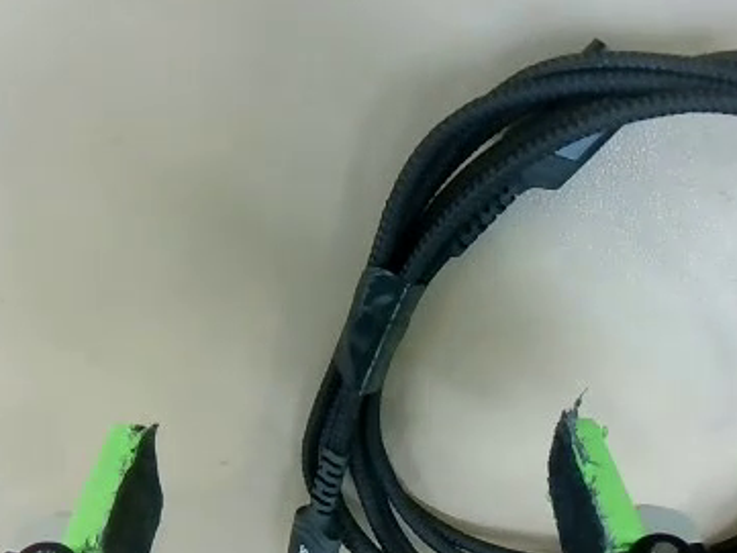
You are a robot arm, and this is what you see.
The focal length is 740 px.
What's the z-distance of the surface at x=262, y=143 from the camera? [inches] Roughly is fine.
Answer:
6 in.
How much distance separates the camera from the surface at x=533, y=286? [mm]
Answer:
Depth: 172 mm.
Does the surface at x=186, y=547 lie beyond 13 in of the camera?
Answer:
No.
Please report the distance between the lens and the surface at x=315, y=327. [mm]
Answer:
178 mm from the camera.
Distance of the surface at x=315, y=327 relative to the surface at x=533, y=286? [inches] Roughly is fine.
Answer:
Somewhere around 2 in.
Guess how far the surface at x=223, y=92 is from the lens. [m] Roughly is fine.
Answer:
Roughly 0.16 m from the viewpoint.
